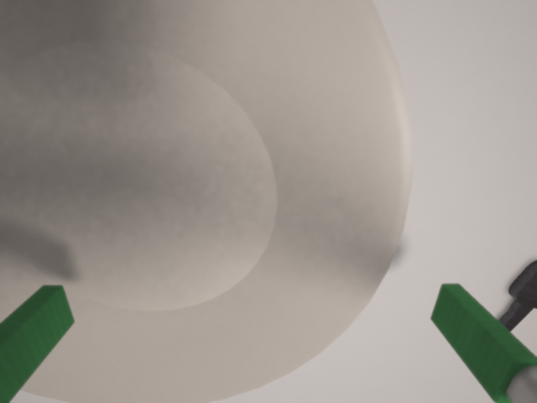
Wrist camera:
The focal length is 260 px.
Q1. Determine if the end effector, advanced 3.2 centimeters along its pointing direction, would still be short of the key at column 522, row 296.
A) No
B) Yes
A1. A

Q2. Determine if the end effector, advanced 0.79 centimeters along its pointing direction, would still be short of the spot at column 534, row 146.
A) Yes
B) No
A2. A

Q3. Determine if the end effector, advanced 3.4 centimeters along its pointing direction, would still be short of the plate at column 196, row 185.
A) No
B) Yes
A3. A

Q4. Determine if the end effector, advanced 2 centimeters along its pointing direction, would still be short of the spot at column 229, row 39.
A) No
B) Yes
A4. A

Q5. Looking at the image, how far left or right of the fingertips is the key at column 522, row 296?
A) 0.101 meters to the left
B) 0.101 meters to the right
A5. B

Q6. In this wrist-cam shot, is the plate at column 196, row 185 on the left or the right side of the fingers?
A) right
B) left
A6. B

